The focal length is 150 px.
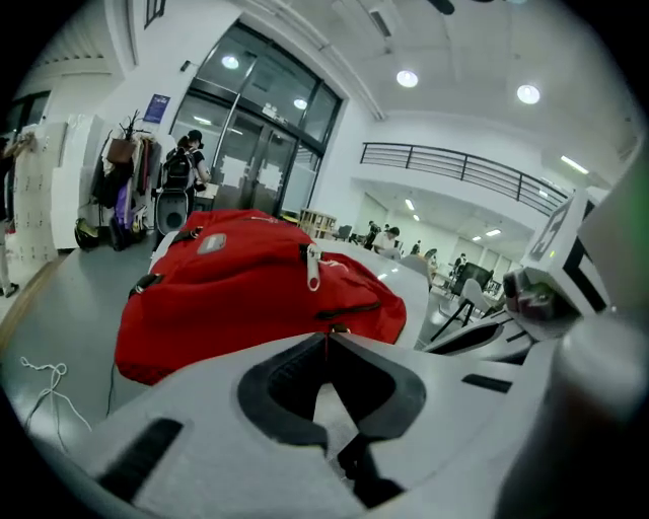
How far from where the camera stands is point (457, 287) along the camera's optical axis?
2.015 m

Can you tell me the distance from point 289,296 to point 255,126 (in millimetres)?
3739

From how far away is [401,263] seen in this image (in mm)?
1535

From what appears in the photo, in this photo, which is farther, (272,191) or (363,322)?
(272,191)

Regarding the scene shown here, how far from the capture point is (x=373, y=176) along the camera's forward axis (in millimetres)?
4131

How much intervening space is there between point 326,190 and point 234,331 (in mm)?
4397

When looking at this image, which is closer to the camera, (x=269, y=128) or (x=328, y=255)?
(x=328, y=255)

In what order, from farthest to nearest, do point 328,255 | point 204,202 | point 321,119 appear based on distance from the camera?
point 321,119
point 204,202
point 328,255

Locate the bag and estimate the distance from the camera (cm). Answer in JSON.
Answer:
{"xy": [253, 295], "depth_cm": 10.9}

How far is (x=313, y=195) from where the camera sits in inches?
160.43

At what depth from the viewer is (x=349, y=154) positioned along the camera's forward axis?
4.056 meters

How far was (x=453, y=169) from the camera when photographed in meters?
2.873

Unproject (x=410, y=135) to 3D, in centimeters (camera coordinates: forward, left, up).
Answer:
(344.9, -253.8, 367.4)

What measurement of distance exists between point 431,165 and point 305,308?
4.913 metres

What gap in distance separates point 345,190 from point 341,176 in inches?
18.79

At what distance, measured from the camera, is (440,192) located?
10.120ft

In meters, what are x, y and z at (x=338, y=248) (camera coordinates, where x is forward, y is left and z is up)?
(0.839, -0.076, 0.056)

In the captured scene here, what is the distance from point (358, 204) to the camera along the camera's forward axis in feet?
17.809
